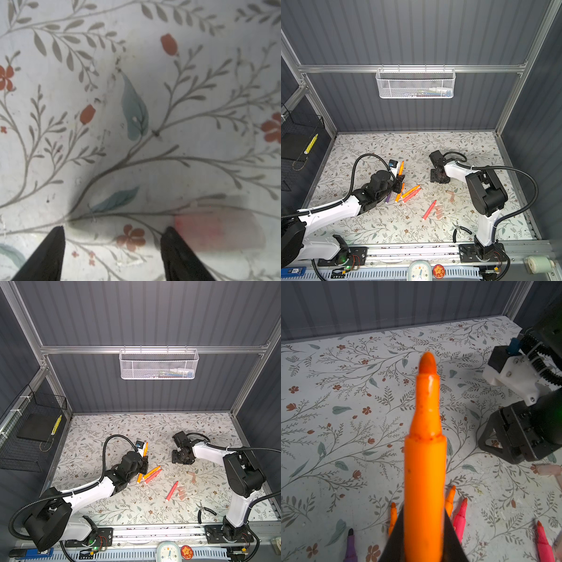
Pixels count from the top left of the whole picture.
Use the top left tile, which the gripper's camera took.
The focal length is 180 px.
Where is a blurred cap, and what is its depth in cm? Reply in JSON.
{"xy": [219, 228], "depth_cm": 9.5}
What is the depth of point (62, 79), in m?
0.092
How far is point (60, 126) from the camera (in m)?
0.095
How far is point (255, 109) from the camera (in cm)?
8.5
